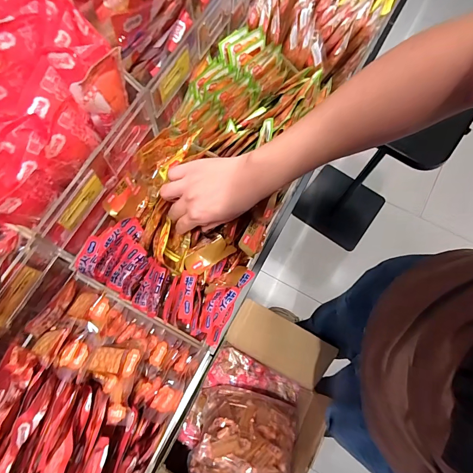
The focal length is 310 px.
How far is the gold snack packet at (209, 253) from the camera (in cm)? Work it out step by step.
Opposite edges: (184, 269), (227, 241)
True size ≈ 8.0 cm
Size in pixels = √((227 - 184)² + (269 - 241)²) = 51 px
Depth = focal length × true size / size in pixels = 310 × 8.0 / 51 = 48.6 cm
